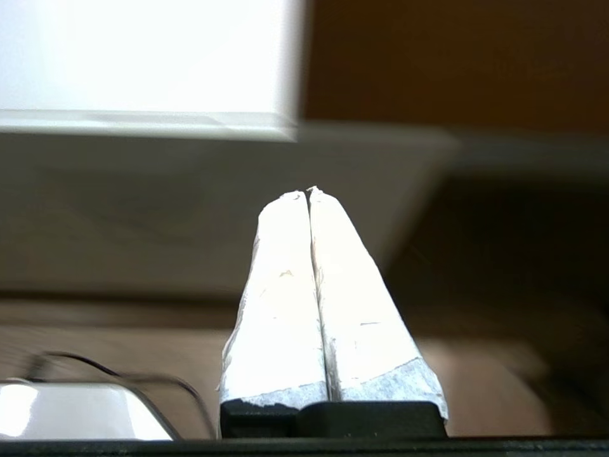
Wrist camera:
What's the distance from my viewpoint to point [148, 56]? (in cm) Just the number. 42.4
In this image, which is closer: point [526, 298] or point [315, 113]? point [315, 113]
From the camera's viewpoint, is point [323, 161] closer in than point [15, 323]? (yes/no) yes
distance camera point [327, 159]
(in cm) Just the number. 43.9
